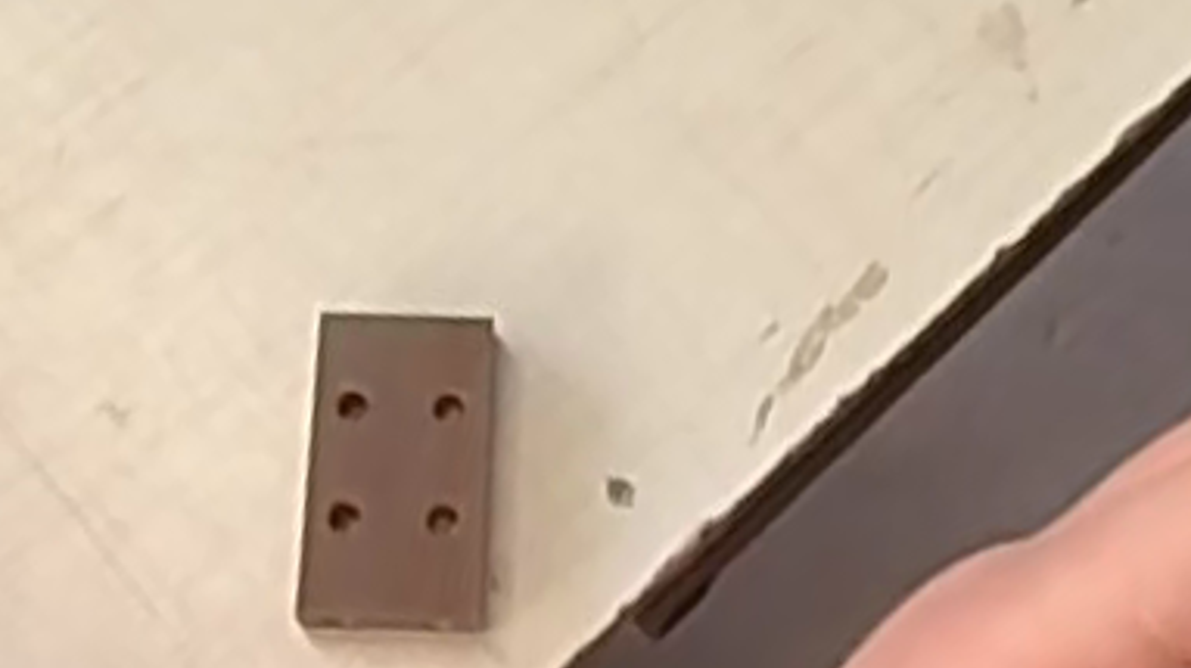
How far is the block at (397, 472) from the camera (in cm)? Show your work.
Opposite edges: (405, 313), (389, 632)
Real size ≈ 10.5 cm
Apparent size = √((405 − 389)² + (632 − 313)²) = 319 px
Focal length ≈ 2010 px
Depth = focal length × real size / apparent size = 2010 × 10.5 / 319 = 66.2 cm
